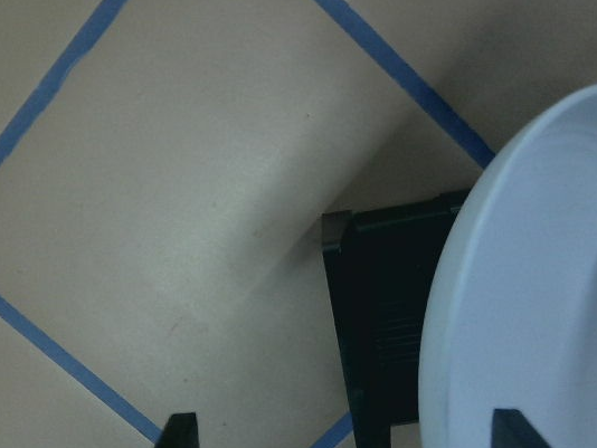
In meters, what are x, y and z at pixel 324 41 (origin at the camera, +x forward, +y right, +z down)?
(0.256, 0.013, -0.090)

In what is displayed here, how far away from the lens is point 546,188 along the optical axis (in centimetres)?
20.1

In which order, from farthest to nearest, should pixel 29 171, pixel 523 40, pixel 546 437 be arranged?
1. pixel 29 171
2. pixel 523 40
3. pixel 546 437

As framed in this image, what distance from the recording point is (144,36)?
26.1 centimetres

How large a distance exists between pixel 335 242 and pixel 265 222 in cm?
8.1

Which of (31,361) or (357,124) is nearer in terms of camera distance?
(357,124)

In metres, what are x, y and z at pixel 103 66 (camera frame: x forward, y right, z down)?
(0.265, -0.099, -0.080)

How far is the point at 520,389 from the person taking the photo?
0.688 feet

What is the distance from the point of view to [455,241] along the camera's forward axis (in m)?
0.170

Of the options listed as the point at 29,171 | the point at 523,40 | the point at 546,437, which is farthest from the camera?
the point at 29,171

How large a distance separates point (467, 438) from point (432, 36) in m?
0.182

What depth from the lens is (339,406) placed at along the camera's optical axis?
11.50 inches

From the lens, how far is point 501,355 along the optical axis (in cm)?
20.2

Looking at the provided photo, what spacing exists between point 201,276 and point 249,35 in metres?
0.128

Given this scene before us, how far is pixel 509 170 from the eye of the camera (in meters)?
0.172

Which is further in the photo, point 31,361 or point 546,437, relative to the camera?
point 31,361

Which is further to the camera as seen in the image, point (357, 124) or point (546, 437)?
point (357, 124)

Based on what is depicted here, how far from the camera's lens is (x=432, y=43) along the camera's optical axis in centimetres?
25.3

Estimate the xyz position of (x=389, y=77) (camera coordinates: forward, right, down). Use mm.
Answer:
(257, 45, -72)

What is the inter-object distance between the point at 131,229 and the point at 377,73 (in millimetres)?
152

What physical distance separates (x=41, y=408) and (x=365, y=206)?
0.730ft

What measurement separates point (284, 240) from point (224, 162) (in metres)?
0.052

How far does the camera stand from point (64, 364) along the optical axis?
0.296 m
